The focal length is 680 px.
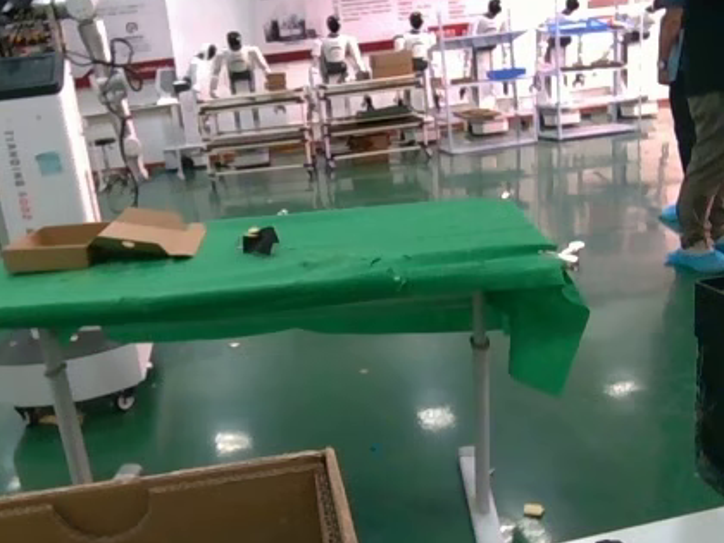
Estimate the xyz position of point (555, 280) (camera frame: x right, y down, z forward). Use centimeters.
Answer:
(31.0, 1.4, 112.1)

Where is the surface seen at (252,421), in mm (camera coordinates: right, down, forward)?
(-340, 465, 2075)

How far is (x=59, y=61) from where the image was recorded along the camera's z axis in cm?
195.6

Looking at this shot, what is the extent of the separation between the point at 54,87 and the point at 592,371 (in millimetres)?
1898

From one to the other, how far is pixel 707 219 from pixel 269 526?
303.9 centimetres

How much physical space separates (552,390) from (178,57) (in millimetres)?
5351

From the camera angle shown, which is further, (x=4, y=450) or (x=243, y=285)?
(x=4, y=450)

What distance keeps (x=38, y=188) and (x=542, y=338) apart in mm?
1565

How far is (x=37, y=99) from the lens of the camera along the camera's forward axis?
1.916 meters

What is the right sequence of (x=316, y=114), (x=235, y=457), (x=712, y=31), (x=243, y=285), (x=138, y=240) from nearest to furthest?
(x=243, y=285) < (x=138, y=240) < (x=235, y=457) < (x=712, y=31) < (x=316, y=114)

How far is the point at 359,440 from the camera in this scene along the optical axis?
1.943 meters

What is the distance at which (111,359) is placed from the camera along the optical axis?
2215 millimetres

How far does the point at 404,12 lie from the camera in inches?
232.82

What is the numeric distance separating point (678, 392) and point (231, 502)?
2056 millimetres

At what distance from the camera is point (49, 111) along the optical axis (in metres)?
1.930

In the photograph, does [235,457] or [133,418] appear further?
[133,418]

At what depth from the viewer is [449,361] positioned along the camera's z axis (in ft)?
7.849

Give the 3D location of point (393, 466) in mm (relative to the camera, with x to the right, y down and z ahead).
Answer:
(83, 518, 1813)

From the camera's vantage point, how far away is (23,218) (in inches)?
78.93

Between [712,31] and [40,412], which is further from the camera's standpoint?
[712,31]

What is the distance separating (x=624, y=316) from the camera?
266.4 cm

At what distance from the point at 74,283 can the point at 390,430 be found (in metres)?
1.055

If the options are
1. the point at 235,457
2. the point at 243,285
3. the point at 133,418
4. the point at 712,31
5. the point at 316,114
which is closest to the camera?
the point at 243,285
